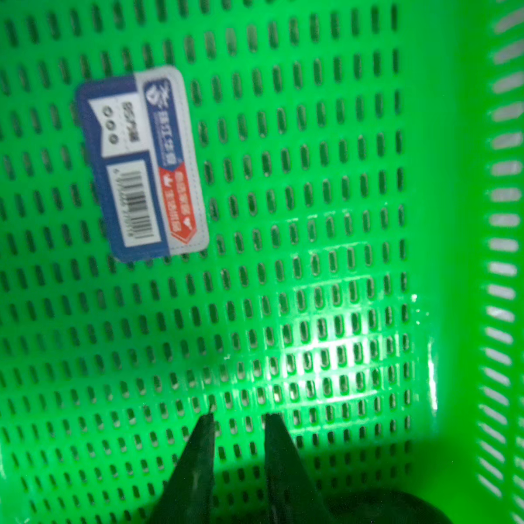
What's the spacing between the jaw tips and the green basket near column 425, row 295? 8.6cm.
